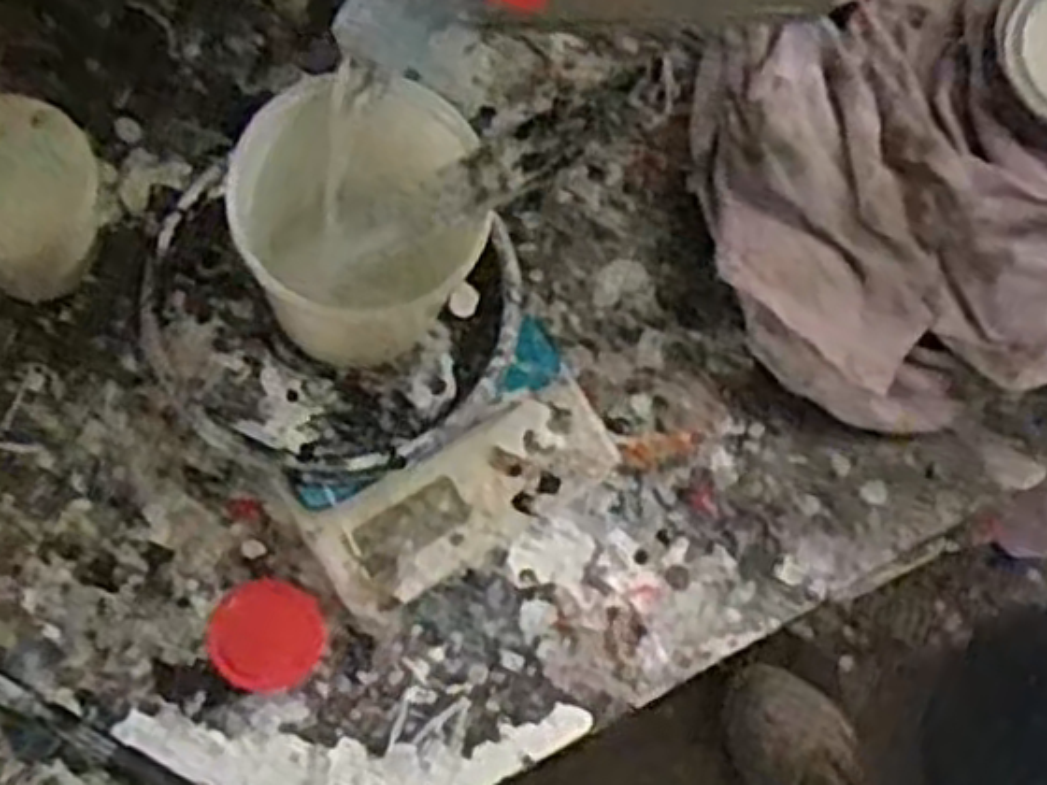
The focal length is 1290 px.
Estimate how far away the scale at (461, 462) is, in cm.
54.6
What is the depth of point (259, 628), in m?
0.52
